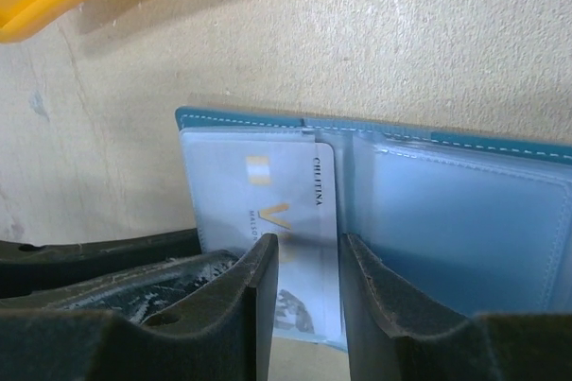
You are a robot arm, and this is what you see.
[request] To protect a centred gripper from the orange bin seen at (1, 0), on which side should a bumper pad go, left or right?
[reply] Left
[request] Seen through the back of a slide of this image, which side holds the card holder seen at (516, 224), right or left?
[reply] Left
[request] Suppose a robot must pull the card holder seen at (516, 224), not push it, so it lines up with the image centre. Which side of the card holder seen at (516, 224) should the gripper hold, left or right?
[reply] Left
